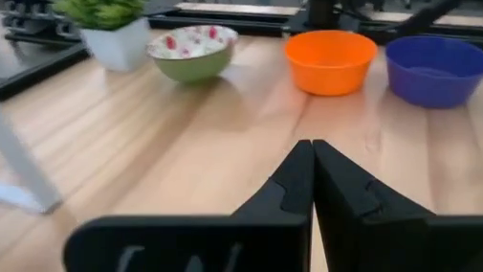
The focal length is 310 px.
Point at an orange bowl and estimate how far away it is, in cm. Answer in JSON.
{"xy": [331, 55], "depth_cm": 44.4}
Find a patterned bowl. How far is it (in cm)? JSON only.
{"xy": [194, 60], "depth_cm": 37.1}
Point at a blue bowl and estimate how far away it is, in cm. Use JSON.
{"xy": [439, 67], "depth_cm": 41.1}
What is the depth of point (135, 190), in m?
0.27
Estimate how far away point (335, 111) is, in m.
0.36
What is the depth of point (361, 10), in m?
0.56
